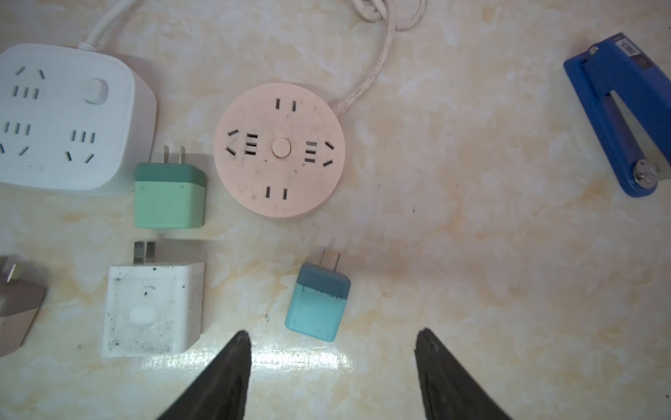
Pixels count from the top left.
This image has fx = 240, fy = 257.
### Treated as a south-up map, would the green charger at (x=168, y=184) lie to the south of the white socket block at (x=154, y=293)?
yes

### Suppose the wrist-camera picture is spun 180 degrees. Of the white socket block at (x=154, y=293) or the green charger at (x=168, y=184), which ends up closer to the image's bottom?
the green charger

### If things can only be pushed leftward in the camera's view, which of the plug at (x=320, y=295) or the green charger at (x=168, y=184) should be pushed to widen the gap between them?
the green charger

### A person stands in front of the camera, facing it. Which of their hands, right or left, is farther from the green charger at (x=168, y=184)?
left

